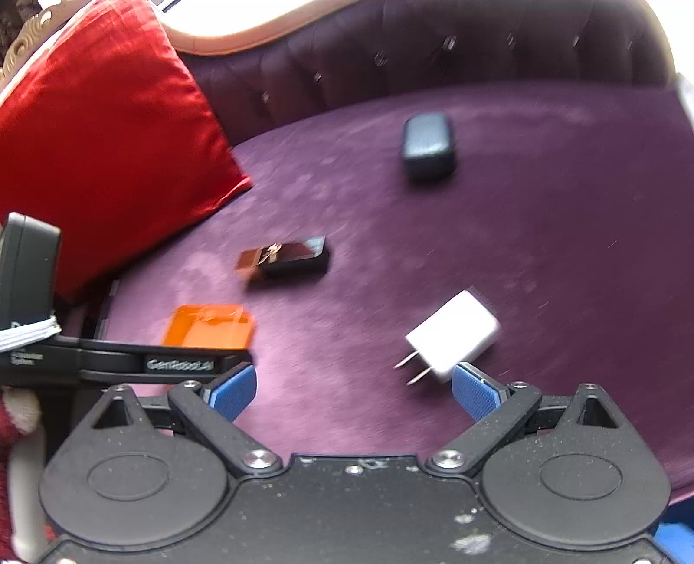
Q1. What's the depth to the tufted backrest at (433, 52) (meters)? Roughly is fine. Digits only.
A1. 0.34

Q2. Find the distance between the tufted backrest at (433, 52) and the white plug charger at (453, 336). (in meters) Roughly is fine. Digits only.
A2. 0.38

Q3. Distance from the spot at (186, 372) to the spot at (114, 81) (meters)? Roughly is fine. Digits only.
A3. 0.35

